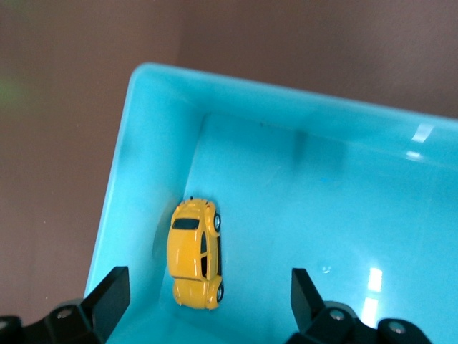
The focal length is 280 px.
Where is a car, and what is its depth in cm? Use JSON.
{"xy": [195, 251], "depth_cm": 24.9}
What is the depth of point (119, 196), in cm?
21.2
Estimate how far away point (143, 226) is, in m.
0.25
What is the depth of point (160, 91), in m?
0.22
